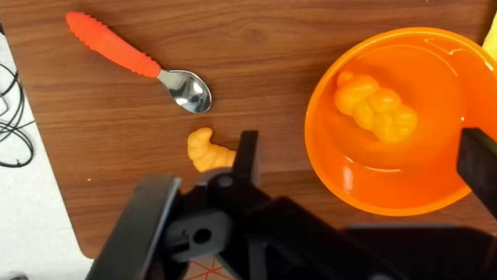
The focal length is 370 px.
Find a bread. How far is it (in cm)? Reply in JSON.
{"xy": [376, 109], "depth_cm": 31.3}
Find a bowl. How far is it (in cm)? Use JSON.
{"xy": [443, 106], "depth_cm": 32.8}
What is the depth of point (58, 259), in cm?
137.9
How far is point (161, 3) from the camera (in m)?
0.30
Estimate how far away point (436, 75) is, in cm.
31.8
